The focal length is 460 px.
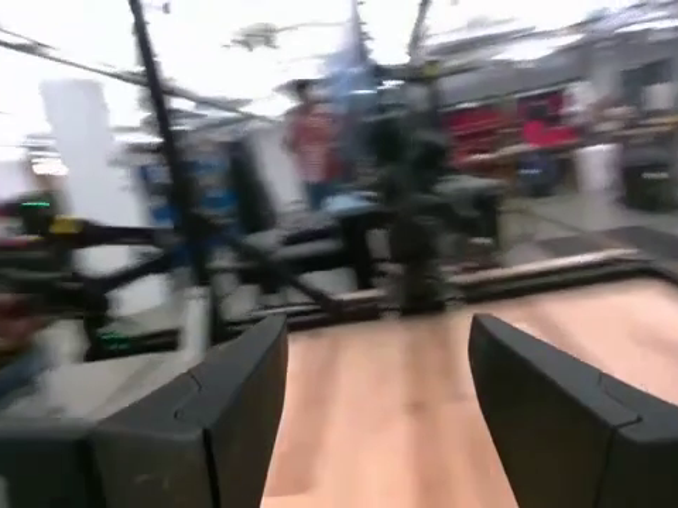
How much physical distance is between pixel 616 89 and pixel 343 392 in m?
4.663

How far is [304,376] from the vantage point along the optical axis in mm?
618

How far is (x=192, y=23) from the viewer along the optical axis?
3.993m

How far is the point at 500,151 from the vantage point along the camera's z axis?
4285mm

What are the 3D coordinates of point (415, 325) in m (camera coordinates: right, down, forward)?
(0.120, 0.112, 0.717)

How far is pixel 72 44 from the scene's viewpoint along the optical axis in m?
3.453

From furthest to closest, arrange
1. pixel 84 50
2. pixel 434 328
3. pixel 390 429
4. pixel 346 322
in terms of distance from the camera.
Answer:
pixel 84 50
pixel 346 322
pixel 434 328
pixel 390 429

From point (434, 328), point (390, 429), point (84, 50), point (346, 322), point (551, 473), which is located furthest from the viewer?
point (84, 50)

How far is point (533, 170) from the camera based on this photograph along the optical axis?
4309mm

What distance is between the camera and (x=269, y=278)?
2.837 ft

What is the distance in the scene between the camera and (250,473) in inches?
2.97

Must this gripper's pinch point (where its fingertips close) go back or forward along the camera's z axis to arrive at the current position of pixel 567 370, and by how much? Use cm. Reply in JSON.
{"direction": "back", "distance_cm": 3.4}

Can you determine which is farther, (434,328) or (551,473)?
(434,328)

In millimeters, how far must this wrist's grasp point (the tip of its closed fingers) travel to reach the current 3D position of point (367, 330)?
636

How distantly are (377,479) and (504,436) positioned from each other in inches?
13.56

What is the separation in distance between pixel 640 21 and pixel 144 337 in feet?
15.905

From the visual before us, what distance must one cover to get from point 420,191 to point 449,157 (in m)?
0.068

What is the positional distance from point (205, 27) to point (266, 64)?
1.987 ft

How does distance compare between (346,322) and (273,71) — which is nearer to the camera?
(346,322)

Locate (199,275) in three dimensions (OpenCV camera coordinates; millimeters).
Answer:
(-257, 41, 841)

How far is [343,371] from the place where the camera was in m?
0.606

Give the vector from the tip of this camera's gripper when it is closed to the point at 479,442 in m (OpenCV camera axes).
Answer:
(0.119, 0.153, 0.306)

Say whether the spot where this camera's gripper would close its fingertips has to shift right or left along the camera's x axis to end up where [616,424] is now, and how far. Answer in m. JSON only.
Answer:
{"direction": "right", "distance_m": 0.027}

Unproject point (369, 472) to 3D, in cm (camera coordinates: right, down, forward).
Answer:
(2.7, 19.4, 40.4)

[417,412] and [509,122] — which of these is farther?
[509,122]

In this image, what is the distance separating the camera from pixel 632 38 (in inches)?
158.88

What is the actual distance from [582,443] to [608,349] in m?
0.550
